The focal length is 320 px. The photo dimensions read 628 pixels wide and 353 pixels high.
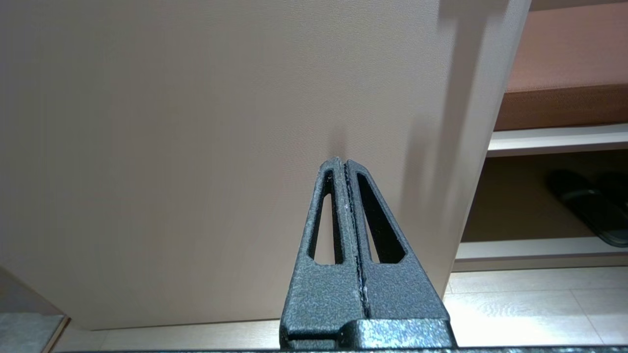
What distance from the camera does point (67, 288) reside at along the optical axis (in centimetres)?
74.0

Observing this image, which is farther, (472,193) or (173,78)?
(472,193)

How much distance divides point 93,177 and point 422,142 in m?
0.526

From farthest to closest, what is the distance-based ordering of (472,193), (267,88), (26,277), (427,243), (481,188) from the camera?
(481,188) → (26,277) → (427,243) → (472,193) → (267,88)

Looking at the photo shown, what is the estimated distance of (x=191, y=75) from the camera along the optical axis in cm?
40.7

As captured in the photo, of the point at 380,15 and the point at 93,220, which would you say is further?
the point at 93,220

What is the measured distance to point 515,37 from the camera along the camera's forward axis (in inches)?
14.77

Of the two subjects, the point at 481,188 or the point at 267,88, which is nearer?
the point at 267,88

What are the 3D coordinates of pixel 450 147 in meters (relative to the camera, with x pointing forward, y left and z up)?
(0.477, -0.207, 0.057)

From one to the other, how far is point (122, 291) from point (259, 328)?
34.0cm

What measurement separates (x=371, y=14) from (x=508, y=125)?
414 millimetres

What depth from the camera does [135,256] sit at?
2.154ft

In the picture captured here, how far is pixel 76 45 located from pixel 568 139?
2.652 feet

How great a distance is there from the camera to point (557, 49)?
678 millimetres

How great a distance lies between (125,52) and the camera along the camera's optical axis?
387 millimetres

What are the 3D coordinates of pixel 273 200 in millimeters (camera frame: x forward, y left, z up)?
(552, 69, -28)

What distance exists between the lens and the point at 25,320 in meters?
0.931

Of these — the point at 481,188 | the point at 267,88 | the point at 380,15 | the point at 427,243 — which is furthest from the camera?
the point at 481,188

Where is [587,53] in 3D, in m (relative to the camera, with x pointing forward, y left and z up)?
(0.652, -0.573, 0.276)

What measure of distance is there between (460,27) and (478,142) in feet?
0.579

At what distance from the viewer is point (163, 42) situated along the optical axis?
380 mm

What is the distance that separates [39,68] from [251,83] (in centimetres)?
27.0

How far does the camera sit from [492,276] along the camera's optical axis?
861mm
